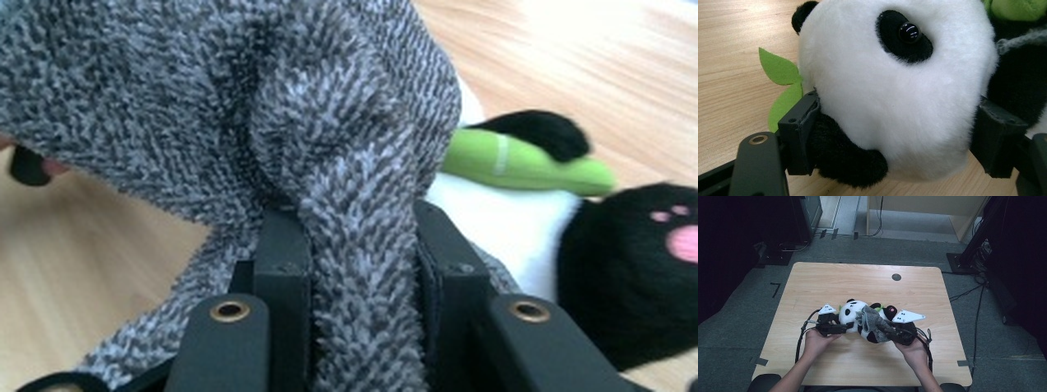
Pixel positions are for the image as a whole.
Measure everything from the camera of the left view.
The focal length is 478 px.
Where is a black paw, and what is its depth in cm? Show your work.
Location: (666, 264)
Edge pixels: (634, 190), (684, 350)
Apparent size = sqrt((684 - 634)**2 + (350 - 190)**2) = 168 px
Actual size ~ 4.4 cm
Distance = focal length * actual size / apparent size = 478 * 4.4 / 168 = 12.5 cm
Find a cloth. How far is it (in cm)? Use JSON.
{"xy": [287, 119], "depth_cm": 8.2}
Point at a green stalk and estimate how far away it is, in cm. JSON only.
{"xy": [521, 165], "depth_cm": 14.9}
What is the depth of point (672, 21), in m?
0.370
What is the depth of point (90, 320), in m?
0.249
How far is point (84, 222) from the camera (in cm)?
29.5
